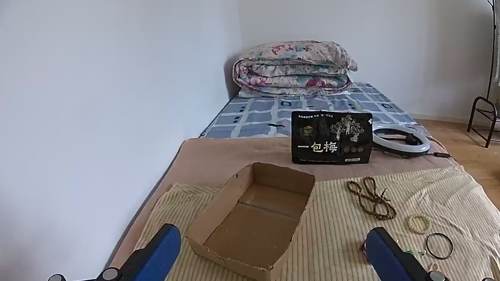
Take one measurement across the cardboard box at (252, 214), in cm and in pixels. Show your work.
Actual size ≈ 17.4 cm
Endpoints: (213, 199), (294, 232)
Apparent size = √((294 - 213)² + (232 - 199)²) = 87 px
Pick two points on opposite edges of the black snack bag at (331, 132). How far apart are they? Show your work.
Actual size ≈ 14.7 cm
Endpoints: (331, 163), (332, 111)
Apparent size = √((332 - 331)² + (163 - 111)²) = 52 px
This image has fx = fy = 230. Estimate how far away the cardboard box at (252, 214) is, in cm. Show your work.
Distance = focal length · actual size / apparent size = 230 · 17.4 / 87 = 46.0 cm
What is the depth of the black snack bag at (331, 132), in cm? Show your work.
Distance = focal length · actual size / apparent size = 230 · 14.7 / 52 = 65.0 cm
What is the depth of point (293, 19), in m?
1.455
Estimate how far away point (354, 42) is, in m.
1.509
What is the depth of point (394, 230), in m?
0.405
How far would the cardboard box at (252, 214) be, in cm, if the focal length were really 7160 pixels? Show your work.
Distance = focal length · actual size / apparent size = 7160 · 17.4 / 87 = 1432.0 cm
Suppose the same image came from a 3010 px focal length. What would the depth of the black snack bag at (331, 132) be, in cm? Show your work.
Distance = focal length · actual size / apparent size = 3010 · 14.7 / 52 = 850.9 cm
